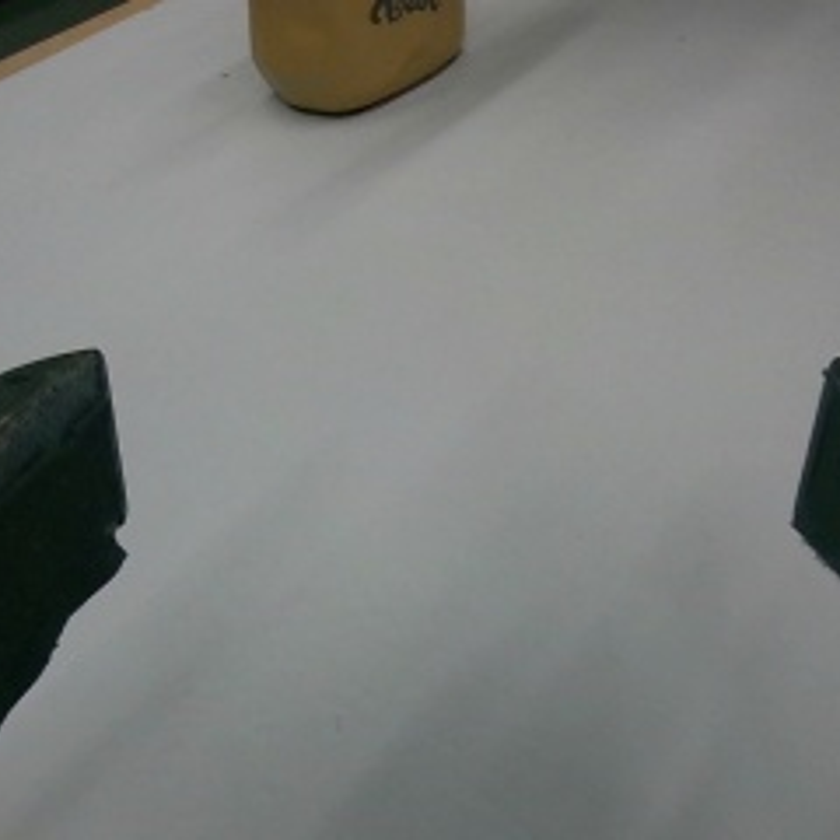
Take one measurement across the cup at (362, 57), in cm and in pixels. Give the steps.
Actual size ~ 7.8 cm
Endpoints: (253, 57), (456, 57)
Apparent size = 456 - 253 = 203 px
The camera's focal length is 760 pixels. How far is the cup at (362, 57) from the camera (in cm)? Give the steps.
Depth = focal length * actual size / apparent size = 760 * 7.8 / 203 = 29.2 cm
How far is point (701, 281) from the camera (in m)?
0.193
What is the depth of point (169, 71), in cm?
35.0
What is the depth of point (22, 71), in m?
0.389
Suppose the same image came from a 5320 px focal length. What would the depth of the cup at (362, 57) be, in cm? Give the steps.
Depth = focal length * actual size / apparent size = 5320 * 7.8 / 203 = 204.4 cm
